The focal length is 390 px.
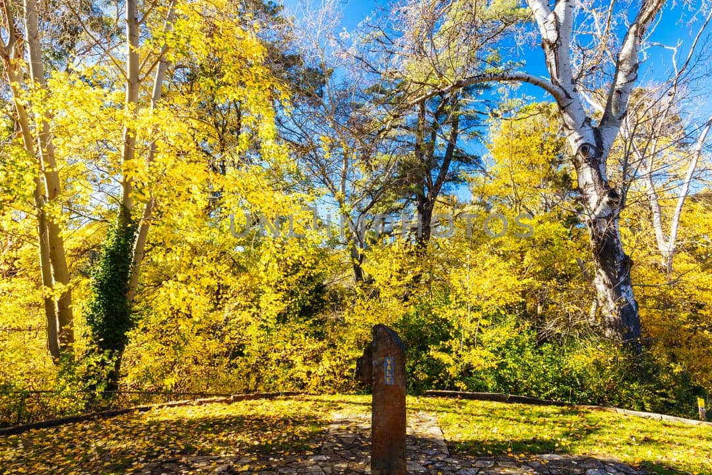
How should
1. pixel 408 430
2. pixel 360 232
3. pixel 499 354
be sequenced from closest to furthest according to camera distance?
pixel 408 430 → pixel 499 354 → pixel 360 232

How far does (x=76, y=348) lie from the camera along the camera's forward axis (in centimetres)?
744

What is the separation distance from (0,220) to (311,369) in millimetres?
6553

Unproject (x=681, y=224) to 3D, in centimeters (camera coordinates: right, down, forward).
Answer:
(1083, -45, 1217)

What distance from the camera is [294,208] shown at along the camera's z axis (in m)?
9.06

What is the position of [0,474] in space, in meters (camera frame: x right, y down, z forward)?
(-3.75, 2.50, 4.49)

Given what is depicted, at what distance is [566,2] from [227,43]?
6.89 m

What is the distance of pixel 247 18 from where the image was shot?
980 cm

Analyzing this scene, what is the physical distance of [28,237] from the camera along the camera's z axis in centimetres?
843

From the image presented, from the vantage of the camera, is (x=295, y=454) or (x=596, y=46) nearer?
(x=295, y=454)

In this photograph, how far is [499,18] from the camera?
11309mm

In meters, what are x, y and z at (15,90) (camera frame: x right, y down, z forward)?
(-6.33, -2.78, 7.58)

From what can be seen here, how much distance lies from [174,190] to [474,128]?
33.5 ft

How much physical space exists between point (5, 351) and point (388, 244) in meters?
8.91

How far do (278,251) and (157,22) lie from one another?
6.81m

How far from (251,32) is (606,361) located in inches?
414

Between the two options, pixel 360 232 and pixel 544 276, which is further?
pixel 360 232

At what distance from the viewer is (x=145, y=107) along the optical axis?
980cm

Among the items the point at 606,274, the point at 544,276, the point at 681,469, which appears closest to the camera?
the point at 681,469

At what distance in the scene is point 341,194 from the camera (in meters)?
12.1

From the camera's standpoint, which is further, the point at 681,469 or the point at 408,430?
the point at 408,430

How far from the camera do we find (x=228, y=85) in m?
9.20

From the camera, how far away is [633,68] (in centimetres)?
677
